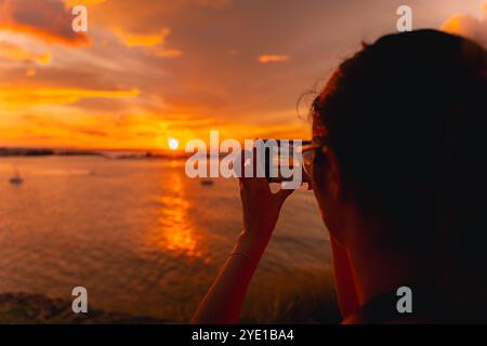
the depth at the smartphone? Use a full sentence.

Seen from the camera, the smartphone lies at a depth of 0.89 meters.

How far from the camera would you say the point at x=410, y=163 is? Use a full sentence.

The distance between the lens and the point at x=410, y=163 is 0.60 meters.

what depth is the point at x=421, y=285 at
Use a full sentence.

In camera coordinates, the point at x=421, y=285 has a depth of 0.61 meters.

